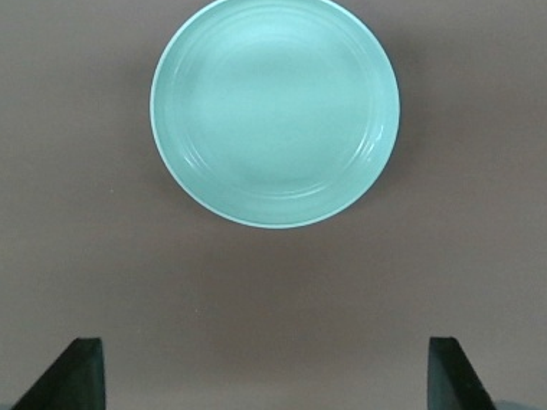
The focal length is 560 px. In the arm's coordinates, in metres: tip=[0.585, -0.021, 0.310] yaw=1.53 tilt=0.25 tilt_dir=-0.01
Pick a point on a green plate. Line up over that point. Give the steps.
Green plate: at (277, 101)
Where the gripper would land: (285, 91)
Error right in the picture ~ -0.008 m
Error up in the picture ~ -0.008 m
Picture right, in the arm's axes = (cos(yaw), sin(yaw)) = (cos(1.53), sin(1.53)) = (0.041, 0.999)
Picture up, in the arm's axes = (-sin(yaw), cos(yaw)) = (-0.999, 0.041)
Move = error right * picture right + error up * picture up = -0.008 * (0.041, 0.999) + (-0.008) * (-0.999, 0.041) = (0.008, -0.008) m
Goal = tip + move = (0.585, -0.021) + (0.008, -0.008) = (0.593, -0.029) m
Distance to move = sqrt(0.008**2 + (-0.008)**2) = 0.011 m
Lined up to begin with (within 0.02 m)? 0.011 < 0.02, so yes
